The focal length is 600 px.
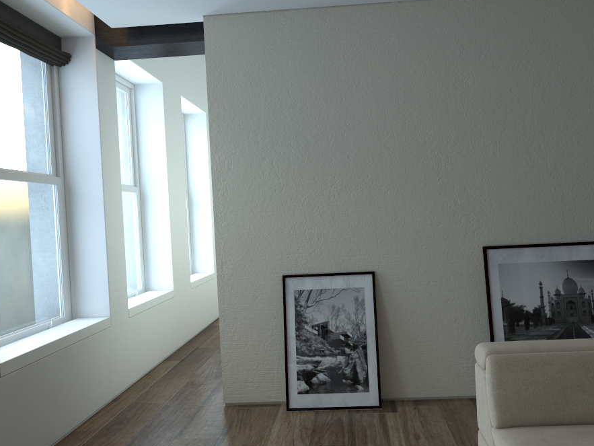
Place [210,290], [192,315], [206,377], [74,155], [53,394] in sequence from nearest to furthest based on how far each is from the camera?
[53,394], [74,155], [206,377], [192,315], [210,290]

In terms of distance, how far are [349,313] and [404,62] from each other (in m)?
1.92

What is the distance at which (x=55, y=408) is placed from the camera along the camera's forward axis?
4.02 meters

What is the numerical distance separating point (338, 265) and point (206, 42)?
1.98 metres

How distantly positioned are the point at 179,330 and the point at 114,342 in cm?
188

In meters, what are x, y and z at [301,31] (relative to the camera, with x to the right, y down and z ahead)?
(0.03, -1.45, 4.52)

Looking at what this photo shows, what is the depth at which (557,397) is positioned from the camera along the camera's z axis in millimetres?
2776

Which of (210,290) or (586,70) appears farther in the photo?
(210,290)

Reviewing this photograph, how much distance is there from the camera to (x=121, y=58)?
17.4 feet

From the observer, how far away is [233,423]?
4.19 m

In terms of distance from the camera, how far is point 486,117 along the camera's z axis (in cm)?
441

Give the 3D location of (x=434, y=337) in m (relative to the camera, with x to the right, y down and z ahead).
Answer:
(1.04, 0.86, 4.47)

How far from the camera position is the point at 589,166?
434cm

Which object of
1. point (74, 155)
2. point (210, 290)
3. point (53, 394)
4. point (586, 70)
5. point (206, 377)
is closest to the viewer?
point (53, 394)

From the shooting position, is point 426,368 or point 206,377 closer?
point 426,368

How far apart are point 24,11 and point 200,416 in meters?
3.19

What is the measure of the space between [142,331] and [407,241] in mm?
2761

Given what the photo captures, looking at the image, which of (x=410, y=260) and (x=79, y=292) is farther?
(x=79, y=292)

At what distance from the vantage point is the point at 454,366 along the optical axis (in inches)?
175

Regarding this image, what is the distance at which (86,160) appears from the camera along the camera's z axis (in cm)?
499

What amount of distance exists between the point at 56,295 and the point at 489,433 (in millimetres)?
3447

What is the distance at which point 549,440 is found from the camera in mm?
2578

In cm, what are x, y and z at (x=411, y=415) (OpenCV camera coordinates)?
(80, 135, 414)
